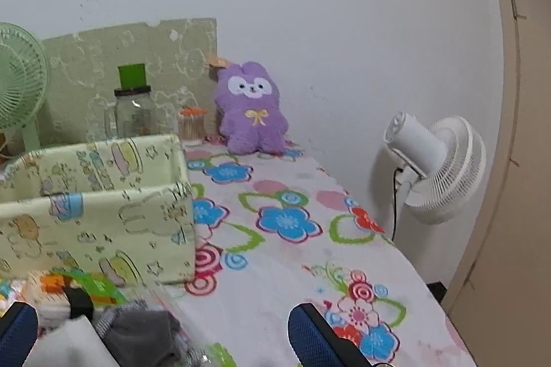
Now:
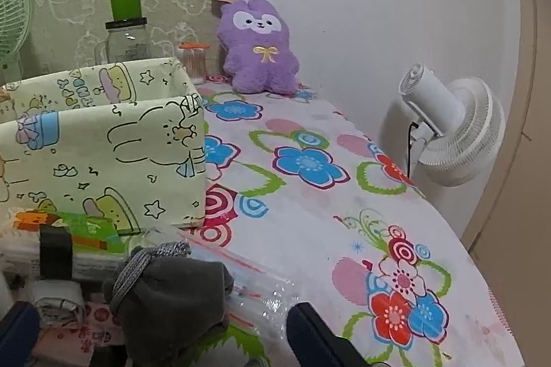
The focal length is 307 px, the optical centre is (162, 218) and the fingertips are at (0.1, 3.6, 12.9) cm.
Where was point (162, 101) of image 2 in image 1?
[160, 187]
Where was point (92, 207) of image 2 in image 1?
[106, 266]
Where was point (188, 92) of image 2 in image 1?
[180, 178]
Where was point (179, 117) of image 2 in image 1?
[173, 201]
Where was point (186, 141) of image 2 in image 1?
[178, 218]
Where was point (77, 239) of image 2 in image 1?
[94, 298]
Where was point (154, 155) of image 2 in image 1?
[154, 227]
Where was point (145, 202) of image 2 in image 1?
[147, 263]
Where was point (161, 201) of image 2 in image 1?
[159, 262]
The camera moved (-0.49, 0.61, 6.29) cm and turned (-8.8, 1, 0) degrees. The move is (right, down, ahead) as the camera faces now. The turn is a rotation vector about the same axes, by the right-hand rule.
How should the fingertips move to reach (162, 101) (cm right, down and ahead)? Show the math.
Same point in image 1: (160, 187)
Lens distortion: too large to triangulate
Depth by eye: about 16.0 cm
Right of the camera: about 0.0 cm
Down from the camera: about -6.5 cm
From the fingertips = (right, down, depth) - fingertips = (0.0, -6.5, 16.0) - (0.1, 3.6, 12.9) = (-0.1, -10.1, 3.1) cm
Between the fingers? no
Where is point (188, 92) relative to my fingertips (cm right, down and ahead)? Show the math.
Same point in image 1: (180, 178)
Lens distortion: too large to triangulate
Depth by eye: about 17.2 cm
Right of the camera: about 1.6 cm
Down from the camera: about -7.6 cm
From the fingertips = (right, down, depth) - fingertips = (1.6, -7.6, 17.2) - (0.1, 3.6, 12.9) = (1.5, -11.2, 4.3) cm
Between the fingers? no
